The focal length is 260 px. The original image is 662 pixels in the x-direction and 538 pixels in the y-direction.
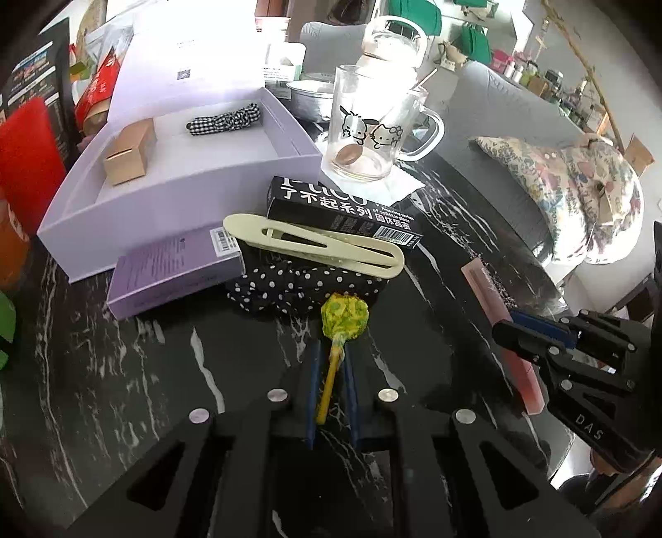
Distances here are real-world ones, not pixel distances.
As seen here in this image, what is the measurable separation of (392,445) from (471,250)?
8.31 inches

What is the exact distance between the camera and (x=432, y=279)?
187 mm

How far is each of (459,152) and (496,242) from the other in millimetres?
322

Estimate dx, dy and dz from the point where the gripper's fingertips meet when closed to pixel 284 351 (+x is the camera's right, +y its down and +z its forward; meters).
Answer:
(-0.025, 0.005, 0.007)

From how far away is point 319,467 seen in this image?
0.342 feet

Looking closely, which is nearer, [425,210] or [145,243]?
[145,243]

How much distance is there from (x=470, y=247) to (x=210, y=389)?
24.4 cm

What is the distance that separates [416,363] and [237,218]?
14.2cm

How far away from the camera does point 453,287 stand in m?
0.186

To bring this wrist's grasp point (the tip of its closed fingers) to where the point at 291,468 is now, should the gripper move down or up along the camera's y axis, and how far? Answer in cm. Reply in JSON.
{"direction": "down", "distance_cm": 6.1}

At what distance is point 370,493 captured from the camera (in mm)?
98

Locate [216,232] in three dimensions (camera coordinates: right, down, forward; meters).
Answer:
(-0.074, -0.031, 0.153)

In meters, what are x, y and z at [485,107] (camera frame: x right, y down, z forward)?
(0.334, -0.367, 0.371)

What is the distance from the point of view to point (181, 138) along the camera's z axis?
24.7 cm

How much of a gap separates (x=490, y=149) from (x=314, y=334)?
0.428 meters

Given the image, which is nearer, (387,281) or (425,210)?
(387,281)

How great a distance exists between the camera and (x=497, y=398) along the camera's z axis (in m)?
0.137

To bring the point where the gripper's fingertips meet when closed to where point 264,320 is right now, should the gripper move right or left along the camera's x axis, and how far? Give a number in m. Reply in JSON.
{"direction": "left", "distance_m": 0.038}

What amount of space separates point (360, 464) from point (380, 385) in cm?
6.2

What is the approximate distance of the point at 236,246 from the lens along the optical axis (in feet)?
0.461

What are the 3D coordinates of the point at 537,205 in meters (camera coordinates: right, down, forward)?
(0.365, -0.130, 0.321)

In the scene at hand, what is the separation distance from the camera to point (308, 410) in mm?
74

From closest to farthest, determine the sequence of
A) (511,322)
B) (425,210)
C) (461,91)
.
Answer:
(511,322) → (425,210) → (461,91)

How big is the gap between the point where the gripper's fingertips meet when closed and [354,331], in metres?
0.016

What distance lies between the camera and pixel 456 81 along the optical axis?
39.8cm

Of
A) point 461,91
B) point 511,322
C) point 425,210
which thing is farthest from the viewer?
point 461,91

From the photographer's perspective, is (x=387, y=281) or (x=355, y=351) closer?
(x=355, y=351)
